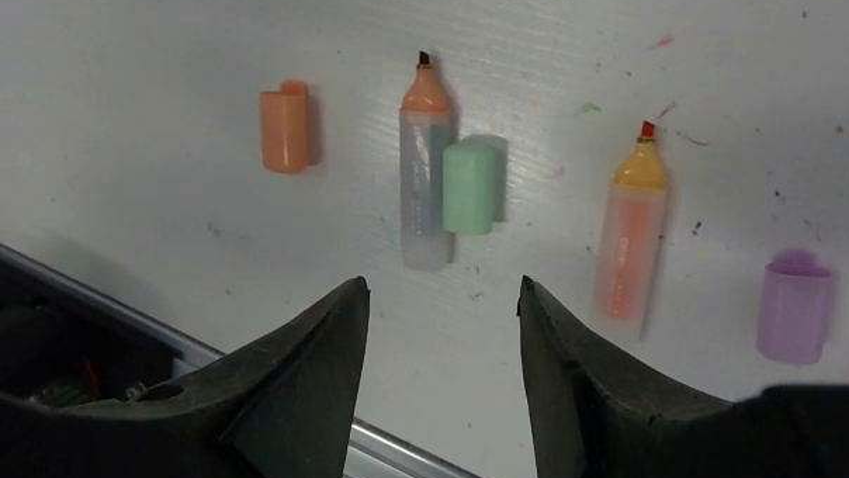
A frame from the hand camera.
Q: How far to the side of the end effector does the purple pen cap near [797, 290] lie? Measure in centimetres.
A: 13.7 centimeters to the right
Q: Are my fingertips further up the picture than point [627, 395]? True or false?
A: true
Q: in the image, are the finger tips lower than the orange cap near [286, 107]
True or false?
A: true
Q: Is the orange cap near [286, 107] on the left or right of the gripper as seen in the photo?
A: left
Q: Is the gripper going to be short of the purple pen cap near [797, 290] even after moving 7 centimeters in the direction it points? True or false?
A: false
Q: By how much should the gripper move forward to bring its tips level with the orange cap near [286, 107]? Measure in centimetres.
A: 13.4 centimeters
